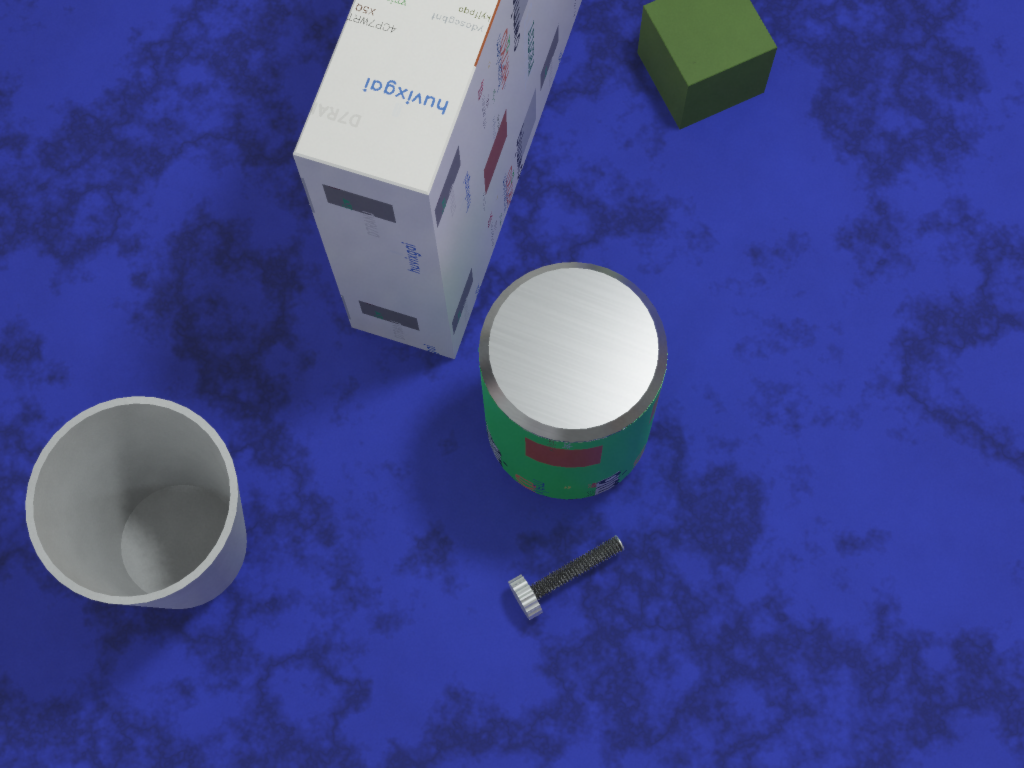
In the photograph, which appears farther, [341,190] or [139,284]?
[139,284]

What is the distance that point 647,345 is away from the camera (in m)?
0.630

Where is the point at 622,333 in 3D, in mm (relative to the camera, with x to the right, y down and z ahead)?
(43, -20, 631)

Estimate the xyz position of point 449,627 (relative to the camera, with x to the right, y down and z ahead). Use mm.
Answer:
(-27, 107, 709)

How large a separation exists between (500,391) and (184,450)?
0.149m

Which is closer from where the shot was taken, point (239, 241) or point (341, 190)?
point (341, 190)

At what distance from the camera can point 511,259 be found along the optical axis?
758 millimetres

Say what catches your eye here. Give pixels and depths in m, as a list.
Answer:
- cube (705, 55): 0.736 m
- can (571, 378): 0.626 m

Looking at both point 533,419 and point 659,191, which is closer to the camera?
point 533,419

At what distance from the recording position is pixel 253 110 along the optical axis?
2.565 ft

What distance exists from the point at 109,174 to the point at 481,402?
212 millimetres

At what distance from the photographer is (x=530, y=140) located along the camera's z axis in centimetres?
76.9

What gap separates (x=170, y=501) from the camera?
0.723 m

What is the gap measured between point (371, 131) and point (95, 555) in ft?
0.772

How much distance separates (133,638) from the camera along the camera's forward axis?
2.329 ft

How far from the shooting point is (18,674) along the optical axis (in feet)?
2.316

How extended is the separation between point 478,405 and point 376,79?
205 mm

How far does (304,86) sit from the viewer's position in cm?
78.5
